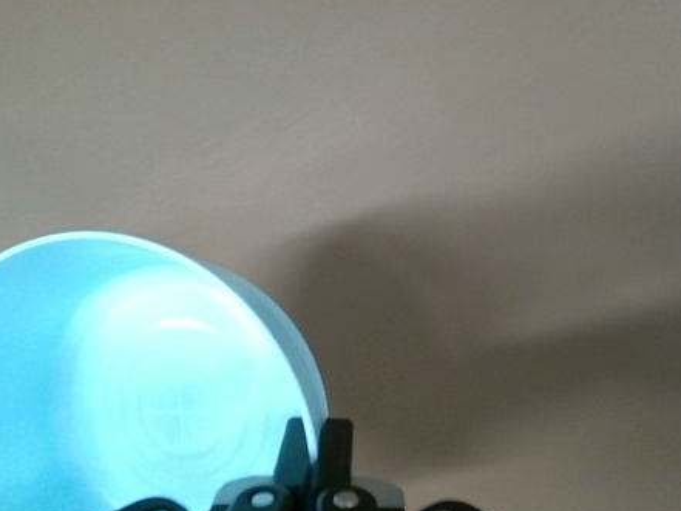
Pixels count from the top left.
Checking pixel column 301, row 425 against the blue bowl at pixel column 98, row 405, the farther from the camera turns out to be the blue bowl at pixel column 98, row 405.
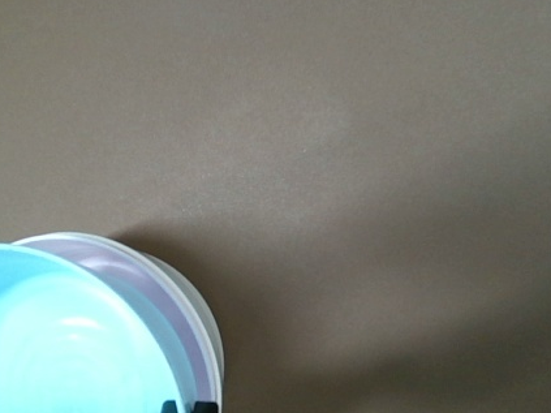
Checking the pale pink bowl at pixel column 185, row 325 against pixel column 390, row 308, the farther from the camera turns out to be pixel column 390, row 308.
